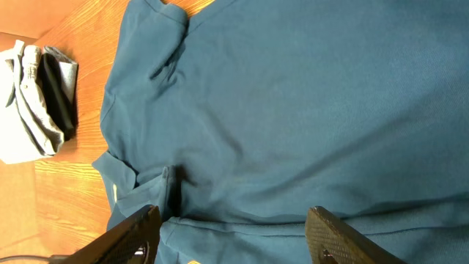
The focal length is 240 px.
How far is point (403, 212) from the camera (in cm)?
21.0
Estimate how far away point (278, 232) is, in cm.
28.1
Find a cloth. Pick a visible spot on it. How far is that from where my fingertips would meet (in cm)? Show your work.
Where the fingertips would meet: pixel (231, 218), depth ≈ 9.5 cm
Cloth: pixel (31, 136), depth ≈ 52.7 cm
Ahead = object depth - fingertip depth = 52.7 - 9.5 = 43.2 cm
Right of the fingertips ≈ -44.9 cm
Down from the fingertips ≈ -2.3 cm
Straight-line distance = √(ahead² + right² + down²) = √(43.2² + (-44.9)² + (-2.3)²) = 62.4 cm
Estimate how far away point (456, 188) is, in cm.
18.9
